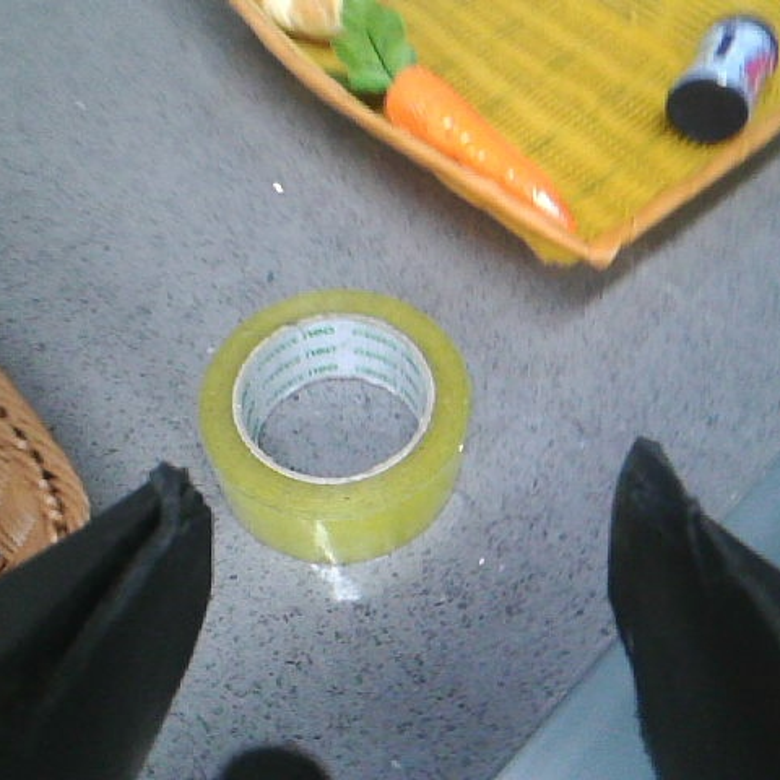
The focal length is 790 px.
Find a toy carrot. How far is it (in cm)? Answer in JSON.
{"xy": [424, 106], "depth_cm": 44.2}
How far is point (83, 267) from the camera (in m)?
0.421
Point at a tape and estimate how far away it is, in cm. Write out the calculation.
Location: (335, 333)
Opposite edges: (307, 560), (355, 291)
Size in the image = √((355 − 307)² + (560 − 291)²) = 273 px
Real size ≈ 11.7 cm
Distance = focal length × real size / size in the image = 790 × 11.7 / 273 = 33.9 cm
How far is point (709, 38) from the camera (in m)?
0.472
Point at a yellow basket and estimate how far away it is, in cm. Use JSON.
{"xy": [574, 77], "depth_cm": 51.5}
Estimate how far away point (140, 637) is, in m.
0.088
